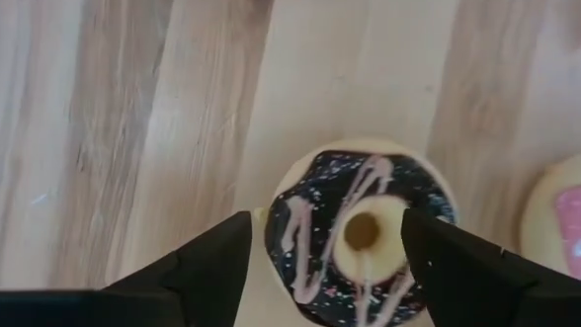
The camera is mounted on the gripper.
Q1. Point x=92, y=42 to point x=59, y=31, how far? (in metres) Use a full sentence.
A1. Point x=92, y=42 and point x=59, y=31 are 0.014 m apart.

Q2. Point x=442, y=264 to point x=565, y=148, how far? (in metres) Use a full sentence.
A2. Point x=442, y=264 and point x=565, y=148 are 0.141 m apart.

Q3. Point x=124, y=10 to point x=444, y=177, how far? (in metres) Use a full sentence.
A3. Point x=124, y=10 and point x=444, y=177 are 0.169 m apart.

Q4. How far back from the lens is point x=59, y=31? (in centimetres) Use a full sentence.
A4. Point x=59, y=31 sits 14.2 cm from the camera.

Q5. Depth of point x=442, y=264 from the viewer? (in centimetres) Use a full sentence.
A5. Relative to the camera, point x=442, y=264 sits at a depth of 8.0 cm.

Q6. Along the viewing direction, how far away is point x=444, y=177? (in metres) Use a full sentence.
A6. Looking through the camera, point x=444, y=177 is about 0.159 m away.

